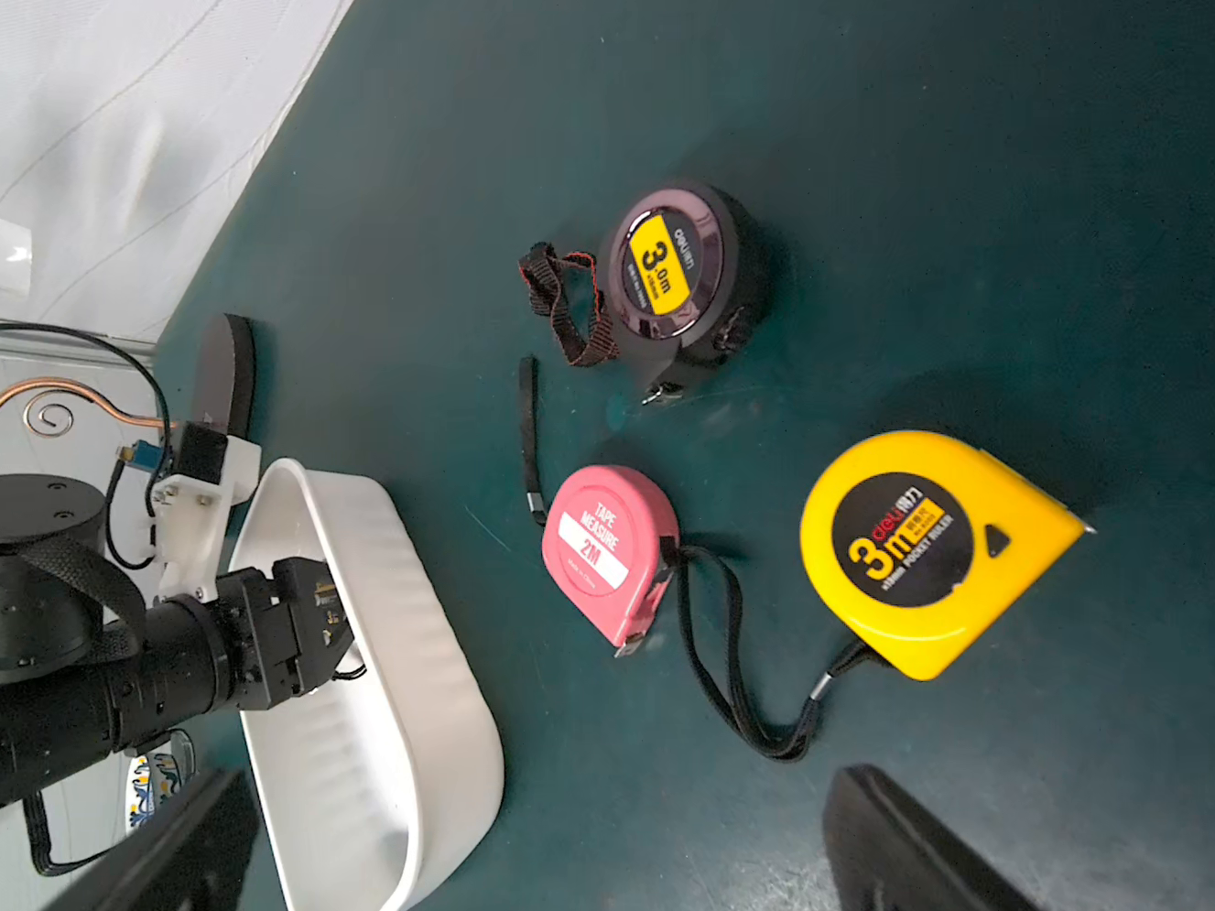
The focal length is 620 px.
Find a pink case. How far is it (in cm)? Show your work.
Pixel: (612, 515)
Opposite edges: (563, 484), (660, 597)
Size in the image = sqrt((660 - 563)^2 + (597 - 484)^2) = 149 px
True size: about 6.0 cm
Depth = focal length * true size / size in the image = 620 * 6.0 / 149 = 25.0 cm
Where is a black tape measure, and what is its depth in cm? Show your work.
Pixel: (679, 295)
Opposite edges: (622, 218), (696, 383)
Size in the image = sqrt((696 - 622)^2 + (383 - 218)^2) = 181 px
True size: about 6.4 cm
Depth = focal length * true size / size in the image = 620 * 6.4 / 181 = 21.9 cm
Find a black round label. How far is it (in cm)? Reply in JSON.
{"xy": [905, 538], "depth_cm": 16.6}
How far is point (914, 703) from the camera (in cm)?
18.9
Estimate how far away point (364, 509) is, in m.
0.38
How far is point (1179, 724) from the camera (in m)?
0.15
